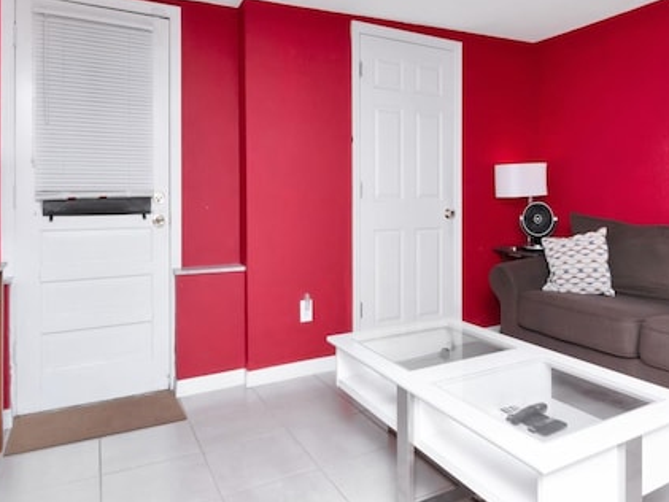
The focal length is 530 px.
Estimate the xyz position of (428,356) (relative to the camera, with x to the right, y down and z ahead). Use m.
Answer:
(0.39, 0.43, 2.16)

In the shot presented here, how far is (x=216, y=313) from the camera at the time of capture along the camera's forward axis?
332cm

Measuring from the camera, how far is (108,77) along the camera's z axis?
3084 mm

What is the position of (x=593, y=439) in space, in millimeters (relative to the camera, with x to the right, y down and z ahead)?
(662, 479, 1308)

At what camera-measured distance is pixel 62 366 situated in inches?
122

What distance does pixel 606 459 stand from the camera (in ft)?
4.39

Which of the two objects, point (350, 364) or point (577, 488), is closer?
point (577, 488)

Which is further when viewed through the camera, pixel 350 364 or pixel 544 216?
pixel 544 216

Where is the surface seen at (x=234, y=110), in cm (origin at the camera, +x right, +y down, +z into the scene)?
(-63, -90, 340)

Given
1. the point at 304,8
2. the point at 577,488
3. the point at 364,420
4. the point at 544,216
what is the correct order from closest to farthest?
the point at 577,488 < the point at 364,420 < the point at 304,8 < the point at 544,216

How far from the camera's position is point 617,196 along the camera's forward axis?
3557 mm

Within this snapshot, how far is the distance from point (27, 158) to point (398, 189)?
87.2 inches

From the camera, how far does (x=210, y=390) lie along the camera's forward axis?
3.32 meters

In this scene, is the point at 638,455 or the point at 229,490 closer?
the point at 638,455

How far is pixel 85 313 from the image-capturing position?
312 cm

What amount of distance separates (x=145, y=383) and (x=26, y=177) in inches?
52.4

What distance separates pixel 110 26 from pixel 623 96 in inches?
130

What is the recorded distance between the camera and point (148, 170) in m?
3.20

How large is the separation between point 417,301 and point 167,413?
179cm

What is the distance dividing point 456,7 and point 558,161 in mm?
1508

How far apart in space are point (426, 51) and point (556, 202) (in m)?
1.58

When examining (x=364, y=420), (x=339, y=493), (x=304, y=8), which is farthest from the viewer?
(x=304, y=8)

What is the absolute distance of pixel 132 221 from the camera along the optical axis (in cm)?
319
